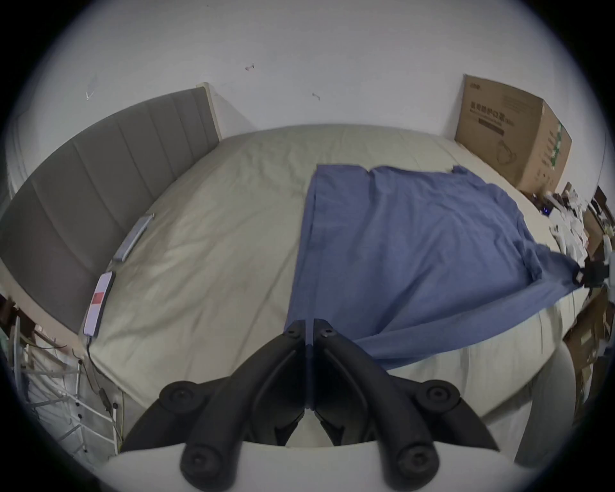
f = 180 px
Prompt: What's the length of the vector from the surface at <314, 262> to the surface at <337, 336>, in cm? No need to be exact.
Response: 16

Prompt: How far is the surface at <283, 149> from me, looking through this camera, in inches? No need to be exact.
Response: 23

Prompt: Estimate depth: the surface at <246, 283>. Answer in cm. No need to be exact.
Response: 24

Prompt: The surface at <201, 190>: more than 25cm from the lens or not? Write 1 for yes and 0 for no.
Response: 1

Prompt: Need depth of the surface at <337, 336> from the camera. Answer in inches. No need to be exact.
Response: 3

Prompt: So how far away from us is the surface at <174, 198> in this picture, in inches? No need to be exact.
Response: 17

